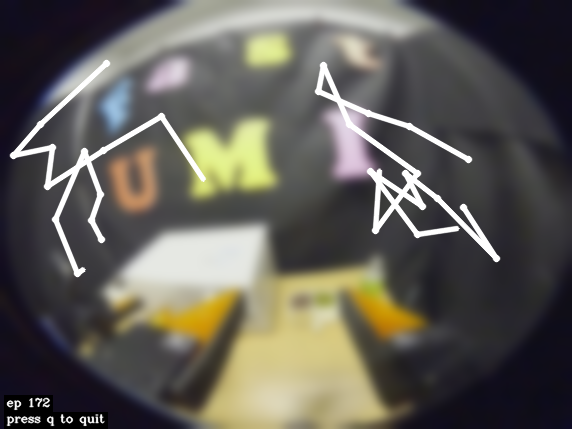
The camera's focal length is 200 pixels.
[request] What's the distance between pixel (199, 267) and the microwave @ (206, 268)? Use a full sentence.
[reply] The Euclidean distance from pixel (199, 267) to the microwave @ (206, 268) measures 21 mm.
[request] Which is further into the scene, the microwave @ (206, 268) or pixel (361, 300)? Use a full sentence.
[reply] Out of the microwave @ (206, 268) and pixel (361, 300), the one further from the camera is the microwave @ (206, 268).
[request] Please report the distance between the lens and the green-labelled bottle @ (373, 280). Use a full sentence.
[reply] In this image, the depth of the green-labelled bottle @ (373, 280) is roughly 424 mm.
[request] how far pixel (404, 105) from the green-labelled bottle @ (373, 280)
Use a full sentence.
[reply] Measured point to point, pixel (404, 105) and the green-labelled bottle @ (373, 280) are 761 mm apart.
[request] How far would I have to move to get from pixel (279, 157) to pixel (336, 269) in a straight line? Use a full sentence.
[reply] The real-world distance between pixel (279, 157) and pixel (336, 269) is approximately 609 mm.
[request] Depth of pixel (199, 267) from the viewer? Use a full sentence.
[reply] By my estimate, pixel (199, 267) is 412 mm from the camera.
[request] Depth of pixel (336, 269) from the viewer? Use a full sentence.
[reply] The photo places pixel (336, 269) at a depth of 828 mm.
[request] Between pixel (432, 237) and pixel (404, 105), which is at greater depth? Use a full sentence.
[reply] In terms of distance to the camera, between pixel (432, 237) and pixel (404, 105) the larger belongs to pixel (432, 237).
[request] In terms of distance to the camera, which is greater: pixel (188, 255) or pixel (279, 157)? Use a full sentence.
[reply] Between pixel (188, 255) and pixel (279, 157), the more distant from the lens is pixel (279, 157).
